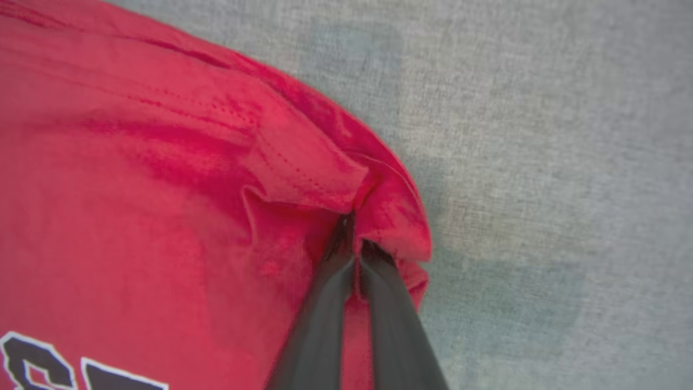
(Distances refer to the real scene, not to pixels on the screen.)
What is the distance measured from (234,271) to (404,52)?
9.1 centimetres

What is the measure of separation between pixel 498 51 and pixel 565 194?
51mm

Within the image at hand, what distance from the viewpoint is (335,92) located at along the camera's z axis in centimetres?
7.8

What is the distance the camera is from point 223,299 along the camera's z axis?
0.324 ft

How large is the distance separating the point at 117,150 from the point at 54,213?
37mm

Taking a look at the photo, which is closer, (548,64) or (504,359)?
(548,64)

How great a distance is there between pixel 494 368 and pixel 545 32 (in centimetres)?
12.2

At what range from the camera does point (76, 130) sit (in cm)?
8.3

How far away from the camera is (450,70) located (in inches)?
3.01

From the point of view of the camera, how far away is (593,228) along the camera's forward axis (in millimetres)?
88

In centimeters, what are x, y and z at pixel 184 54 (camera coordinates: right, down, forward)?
(-4.7, -4.1, 7.6)

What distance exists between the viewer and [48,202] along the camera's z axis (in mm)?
89

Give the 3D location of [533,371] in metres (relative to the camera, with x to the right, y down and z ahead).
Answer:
(0.078, 0.074, 0.107)

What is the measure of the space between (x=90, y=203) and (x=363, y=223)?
94 mm

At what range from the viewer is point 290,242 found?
0.298ft

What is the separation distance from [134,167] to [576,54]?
0.14m

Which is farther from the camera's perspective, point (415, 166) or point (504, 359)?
point (504, 359)

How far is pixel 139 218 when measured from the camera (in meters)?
0.09

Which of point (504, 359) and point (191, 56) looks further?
point (504, 359)

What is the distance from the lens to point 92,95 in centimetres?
8.0

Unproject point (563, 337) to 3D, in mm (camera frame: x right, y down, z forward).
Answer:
(86, 56, 101)
